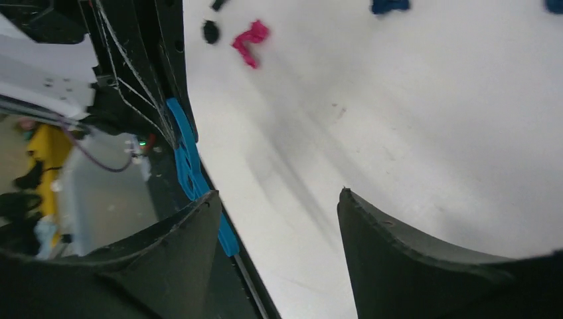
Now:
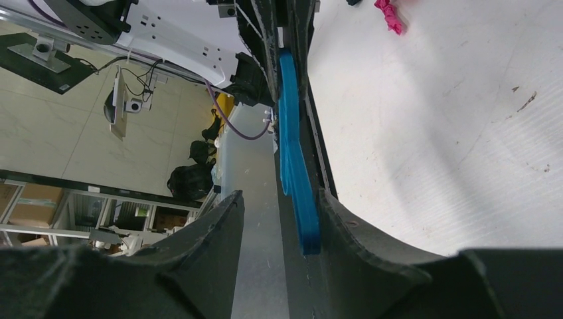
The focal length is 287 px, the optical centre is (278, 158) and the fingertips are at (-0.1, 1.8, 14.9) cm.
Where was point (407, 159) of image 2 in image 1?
[277, 160]
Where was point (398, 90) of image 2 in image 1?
[258, 113]
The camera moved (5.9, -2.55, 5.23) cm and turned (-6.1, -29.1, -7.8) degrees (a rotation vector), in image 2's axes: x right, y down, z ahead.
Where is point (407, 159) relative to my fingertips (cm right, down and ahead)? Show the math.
Match in image 1: (277, 160)
Lens distortion: small, but the shift is too small to rely on once the turn is undone
Estimated depth ≈ 31.2 cm
Right of the camera ≈ 14.2 cm
Down from the camera ≈ 0.1 cm
Offset = (right, down, depth) - fingertips = (14.2, 0.1, 31.2) - (-0.1, 1.8, 14.9) = (14.3, -1.7, 16.3) cm
Would the fingertips close on that exact spot? no
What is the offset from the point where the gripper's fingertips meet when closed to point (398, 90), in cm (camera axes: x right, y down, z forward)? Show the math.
Match in image 1: (258, 113)
Lens distortion: small
With the camera's turn undone = (258, 113) rotated by (6.1, 29.1, 7.8) degrees = (424, 82)
Shift in x = 424 - 398 = 26 px
Pixels from centre = 424 - 278 = 146 px
Depth = (focal length · move right - pixels from centre · move ahead) / shift = (287 · 5.9 - 146 · 5.23) / 26 = (1693.3 - 763.58) / 26 = 929.72 / 26 = 35.8 cm
Right of the camera = (x - centre x) · depth / focal length = (398 - 278) · 35.8 / 287 = 15.0 cm
Down from the camera = (y - centre y) · depth / focal length = (90 - 158) · 35.8 / 287 = -8.5 cm
Offset = (right, down, depth) - fingertips = (15.0, -8.5, 35.8) - (-0.1, 1.8, 14.9) = (15.1, -10.3, 20.9) cm
Would the fingertips close on that exact spot? no
